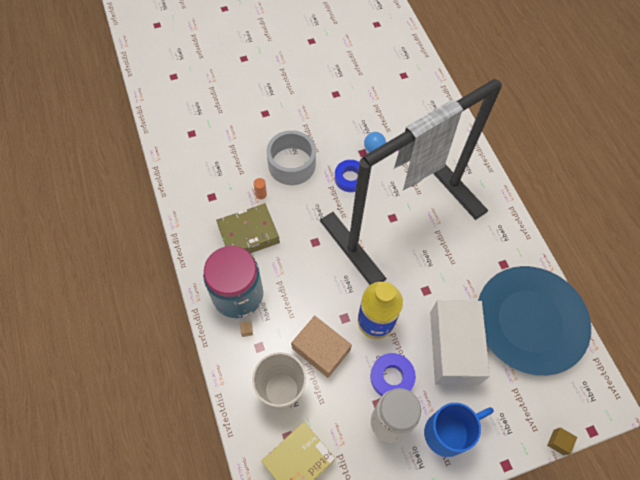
The camera's distance to the box at x=459, y=343 comes out to 917 millimeters.
In this image, the depth of the ball at x=374, y=141 is roughly 1105 millimeters.
As far as I can tell, the point at x=50, y=59 is 2339 millimeters from the camera.
The distance between the lens and the point at x=483, y=97 is 841 millimeters.
Measured in 3D, the distance from the bottle at x=379, y=310 to the box at x=459, y=343 is 143 millimeters.
Measured from the camera, the bottle at x=379, y=310 is 885 millimeters away.
